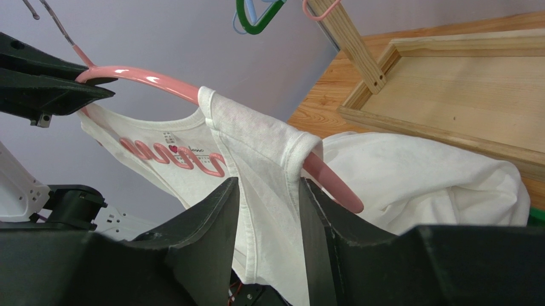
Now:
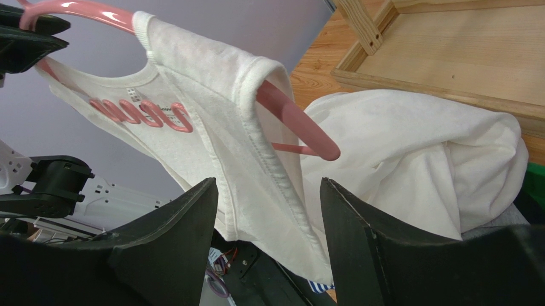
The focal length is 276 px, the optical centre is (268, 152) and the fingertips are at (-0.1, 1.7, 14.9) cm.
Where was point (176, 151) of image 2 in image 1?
[197, 188]
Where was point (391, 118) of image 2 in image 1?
[397, 162]
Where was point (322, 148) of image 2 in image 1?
[350, 203]
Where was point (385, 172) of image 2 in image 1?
[393, 215]
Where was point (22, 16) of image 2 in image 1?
[82, 73]
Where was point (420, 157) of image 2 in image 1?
[426, 201]
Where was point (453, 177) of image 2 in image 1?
[458, 221]
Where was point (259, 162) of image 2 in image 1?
[292, 213]
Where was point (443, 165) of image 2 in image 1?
[447, 210]
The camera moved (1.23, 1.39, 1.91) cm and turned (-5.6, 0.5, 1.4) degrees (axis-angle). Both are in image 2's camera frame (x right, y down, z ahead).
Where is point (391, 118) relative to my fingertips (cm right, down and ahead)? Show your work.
Same point in image 1: (397, 162)
Lens distortion: small
With the camera's turn undone = (397, 162) rotated by (5.6, -0.5, -1.4) degrees = (394, 132)
Parallax in y = 132 − 118 = 14 px
Pixels from centre = 132 − 152 = -20 px
Depth = (focal length × move down − pixels from centre × move ahead) ÷ parallax = (276 × 1.39 − (-20) × 1.91) ÷ 14 = (383.64 − (-38.2)) ÷ 14 = 421.84 ÷ 14 = 30.1 cm
Right of the camera = (x − centre x) × depth ÷ focal length = (391 − 268) × 30.1 ÷ 276 = 13.4 cm
Down from the camera = (y − centre y) × depth ÷ focal length = (118 − 152) × 30.1 ÷ 276 = -3.7 cm
Offset = (right, down, depth) − fingertips = (13.4, -3.7, 30.1) − (-0.1, 1.7, 14.9) = (13.5, -5.4, 15.2) cm
Between the fingers? no
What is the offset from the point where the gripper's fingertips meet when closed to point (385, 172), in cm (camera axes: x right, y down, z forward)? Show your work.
Same point in image 1: (393, 215)
Lens distortion: small
With the camera's turn undone = (393, 215) rotated by (5.6, -0.5, -1.4) degrees = (389, 184)
Parallax in y = 184 − 172 = 12 px
Pixels from centre = 184 − 152 = 32 px
Depth = (focal length × move down − pixels from centre × move ahead) ÷ parallax = (276 × 1.39 − 32 × 1.91) ÷ 12 = (383.64 − 61.12) ÷ 12 = 322.52 ÷ 12 = 26.9 cm
Right of the camera = (x − centre x) × depth ÷ focal length = (385 − 268) × 26.9 ÷ 276 = 11.4 cm
Down from the camera = (y − centre y) × depth ÷ focal length = (172 − 152) × 26.9 ÷ 276 = 1.9 cm
Offset = (right, down, depth) − fingertips = (11.4, 1.9, 26.9) − (-0.1, 1.7, 14.9) = (11.5, 0.2, 12.0) cm
Between the fingers? no
